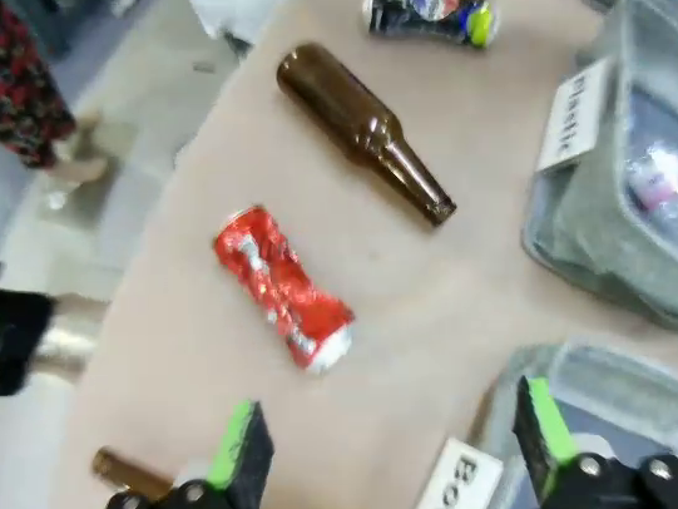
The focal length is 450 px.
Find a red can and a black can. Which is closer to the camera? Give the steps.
Red can: pixel (282, 288), depth: about 31.8 cm
Black can: pixel (430, 11), depth: about 38.5 cm
Depths: 31.8 < 38.5
Answer: red can
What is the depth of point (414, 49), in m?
0.417
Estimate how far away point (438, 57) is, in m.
0.417
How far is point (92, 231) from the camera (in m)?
1.288
